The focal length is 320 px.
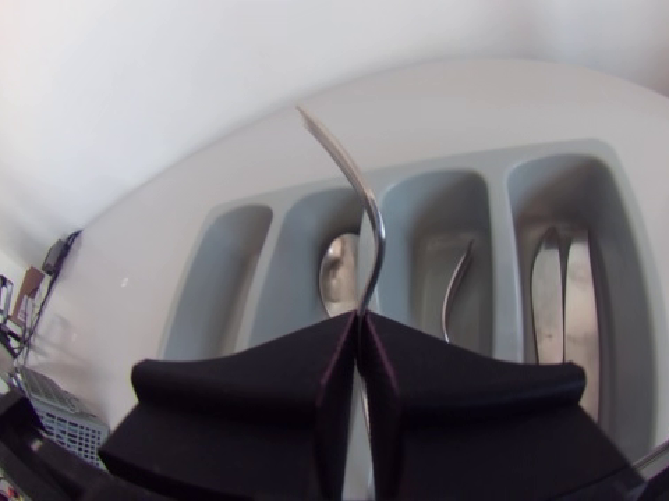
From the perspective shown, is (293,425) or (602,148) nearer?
(293,425)

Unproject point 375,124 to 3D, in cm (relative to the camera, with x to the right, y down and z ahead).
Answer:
(4.1, -13.0, 30.7)

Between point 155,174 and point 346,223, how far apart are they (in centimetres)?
61.8

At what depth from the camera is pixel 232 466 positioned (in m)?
0.034

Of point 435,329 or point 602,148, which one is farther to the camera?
point 435,329

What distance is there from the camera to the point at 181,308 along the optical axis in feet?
0.701

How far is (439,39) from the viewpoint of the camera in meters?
0.331

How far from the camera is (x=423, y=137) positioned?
26.1 centimetres

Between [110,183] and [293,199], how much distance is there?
748 millimetres

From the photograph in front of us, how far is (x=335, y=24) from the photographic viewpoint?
1.099ft

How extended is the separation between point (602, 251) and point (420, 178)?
106 millimetres

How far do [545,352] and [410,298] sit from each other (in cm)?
8.3

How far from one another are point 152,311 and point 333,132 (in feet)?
0.983

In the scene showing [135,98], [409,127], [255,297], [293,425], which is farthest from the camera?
[135,98]

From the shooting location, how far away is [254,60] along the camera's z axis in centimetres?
39.2

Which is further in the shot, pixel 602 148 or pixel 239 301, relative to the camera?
pixel 239 301

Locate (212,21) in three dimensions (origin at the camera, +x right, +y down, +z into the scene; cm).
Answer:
(-18.2, -31.7, 33.6)

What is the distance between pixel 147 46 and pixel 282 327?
1.626 feet

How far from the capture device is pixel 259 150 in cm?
40.2

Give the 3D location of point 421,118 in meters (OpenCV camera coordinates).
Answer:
(0.082, -0.127, 0.278)

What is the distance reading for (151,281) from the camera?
371 millimetres

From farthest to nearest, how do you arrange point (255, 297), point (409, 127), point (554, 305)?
point (409, 127) > point (255, 297) > point (554, 305)

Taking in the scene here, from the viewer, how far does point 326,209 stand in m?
0.195
